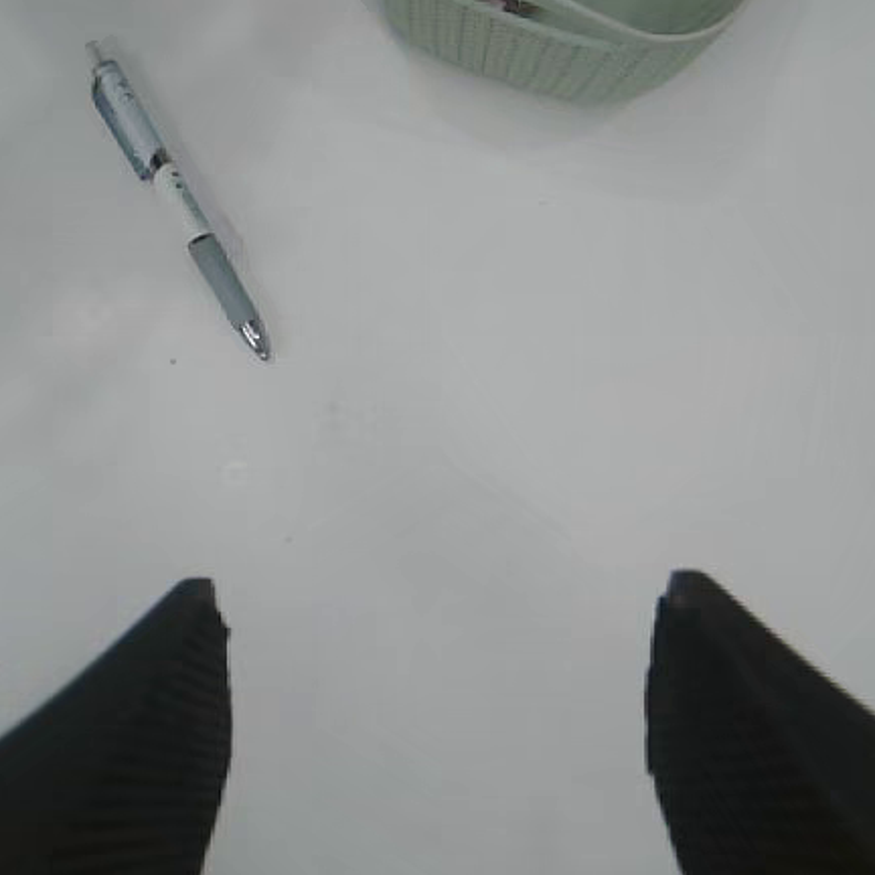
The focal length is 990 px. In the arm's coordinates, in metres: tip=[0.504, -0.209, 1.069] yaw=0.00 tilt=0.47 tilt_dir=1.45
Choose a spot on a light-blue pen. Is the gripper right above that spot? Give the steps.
Light-blue pen: pixel (120, 108)
Where the gripper would land: (379, 487)
Gap right in the image ≈ -0.105 m
Gap up in the image ≈ 0.156 m
Image right, in the arm's axes = (cos(yaw), sin(yaw)) = (cos(0.00), sin(0.00)) = (1.000, 0.000)
Image up, in the arm's axes = (-sin(yaw), cos(yaw)) = (0.000, 1.000)
Move = gap right × image right + gap up × image up = -0.105 × (1.000, 0.000) + 0.156 × (0.000, 1.000) = (-0.105, 0.156) m
Target = tip + move = (0.504, -0.209) + (-0.105, 0.156) = (0.399, -0.053) m
Length of the move = √((-0.105)² + 0.156²) = 0.188 m
Lined up (within 0.02 m)? 0.188 ≥ 0.02, so no
